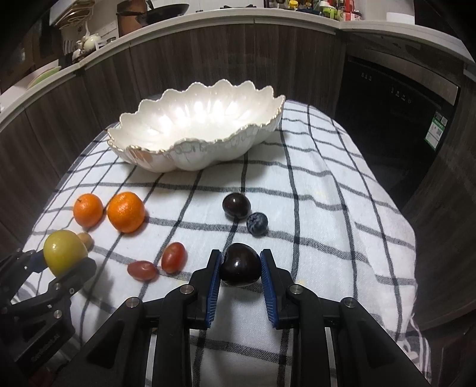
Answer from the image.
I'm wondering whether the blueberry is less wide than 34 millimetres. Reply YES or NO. YES
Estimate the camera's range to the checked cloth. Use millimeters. around 184 millimetres
